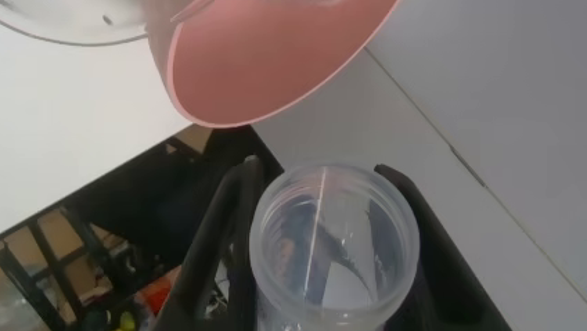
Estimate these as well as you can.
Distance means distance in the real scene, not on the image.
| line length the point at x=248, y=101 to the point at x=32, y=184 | 6.8 in |
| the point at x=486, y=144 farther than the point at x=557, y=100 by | 3.1 in |
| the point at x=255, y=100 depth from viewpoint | 10.9 in |
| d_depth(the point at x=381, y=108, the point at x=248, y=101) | 7.3 in |
